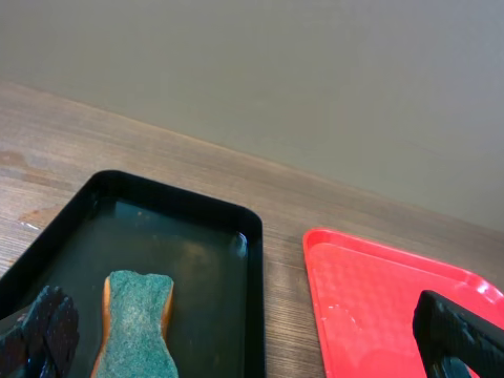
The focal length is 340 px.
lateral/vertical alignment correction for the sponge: left: 71 mm and down: 117 mm
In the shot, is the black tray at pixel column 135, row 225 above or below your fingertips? above
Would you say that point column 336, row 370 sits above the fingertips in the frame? no
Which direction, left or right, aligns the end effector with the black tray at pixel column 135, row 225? left
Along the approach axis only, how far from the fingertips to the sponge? around 75 mm
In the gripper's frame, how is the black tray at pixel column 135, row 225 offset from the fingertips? left: 116 mm, down: 119 mm and forward: 235 mm
